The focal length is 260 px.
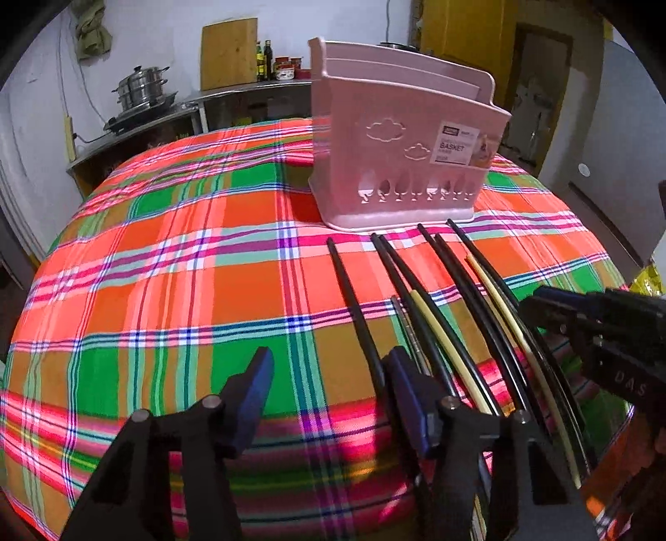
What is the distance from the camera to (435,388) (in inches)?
3.20

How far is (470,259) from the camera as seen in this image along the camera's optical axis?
0.555ft

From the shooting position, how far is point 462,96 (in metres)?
0.150

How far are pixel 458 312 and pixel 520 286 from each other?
0.071 meters

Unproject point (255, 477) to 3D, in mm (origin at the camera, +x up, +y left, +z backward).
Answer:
(-84, 32, -86)

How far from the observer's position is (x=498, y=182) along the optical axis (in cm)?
26.3

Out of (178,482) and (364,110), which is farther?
(364,110)

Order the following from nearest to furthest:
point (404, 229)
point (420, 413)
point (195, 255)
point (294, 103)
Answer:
point (420, 413), point (195, 255), point (404, 229), point (294, 103)

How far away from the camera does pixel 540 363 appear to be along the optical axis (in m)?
0.115

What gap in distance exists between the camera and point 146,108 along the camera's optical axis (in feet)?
2.206

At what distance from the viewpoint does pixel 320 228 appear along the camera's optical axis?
7.23 inches

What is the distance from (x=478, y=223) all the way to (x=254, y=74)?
4.721 ft

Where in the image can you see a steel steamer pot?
(142, 85)

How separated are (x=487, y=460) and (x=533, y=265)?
0.164 meters

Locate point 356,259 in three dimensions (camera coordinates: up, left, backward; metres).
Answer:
(0.017, -0.018, -0.166)

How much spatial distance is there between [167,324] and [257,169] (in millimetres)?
180

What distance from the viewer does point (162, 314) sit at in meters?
0.132

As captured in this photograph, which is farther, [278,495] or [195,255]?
[195,255]
